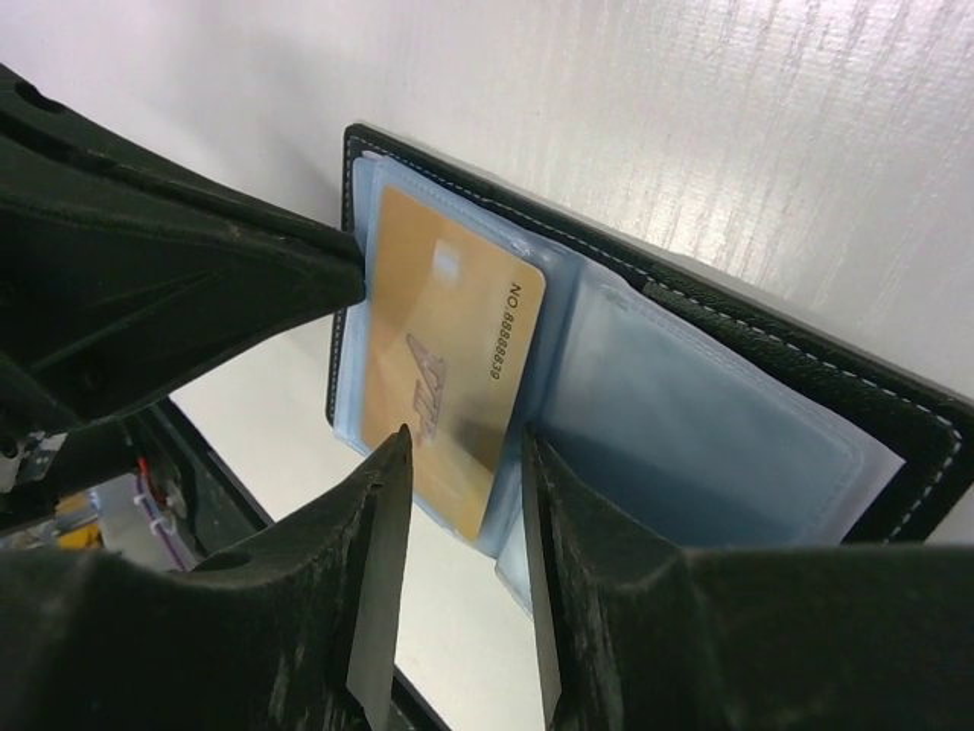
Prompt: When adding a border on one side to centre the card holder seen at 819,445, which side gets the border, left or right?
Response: Right.

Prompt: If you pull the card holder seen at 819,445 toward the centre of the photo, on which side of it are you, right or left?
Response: Left.

